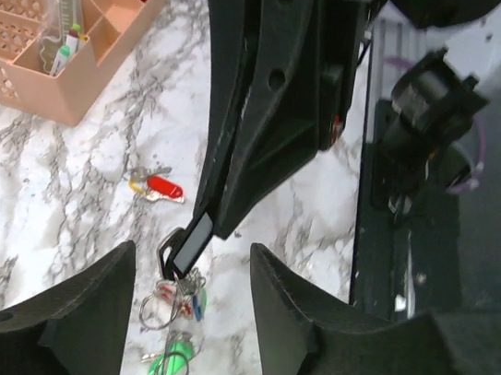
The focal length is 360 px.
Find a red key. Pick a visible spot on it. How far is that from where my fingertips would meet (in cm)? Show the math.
Where the fingertips would meet: at (192, 252), depth ≈ 14.9 cm
Red key: at (157, 183), depth ≈ 46.0 cm
Forward = object depth - fingertip depth = 46.0 - 14.9 = 31.1 cm
Right of the fingertips ≈ -5.9 cm
Down from the fingertips ≈ -4.7 cm
Total distance = sqrt(forward^2 + right^2 + down^2) = sqrt(31.1^2 + (-5.9)^2 + (-4.7)^2) = 32.0 cm
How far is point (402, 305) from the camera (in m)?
0.406
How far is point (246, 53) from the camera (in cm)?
16.7
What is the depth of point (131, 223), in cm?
43.7
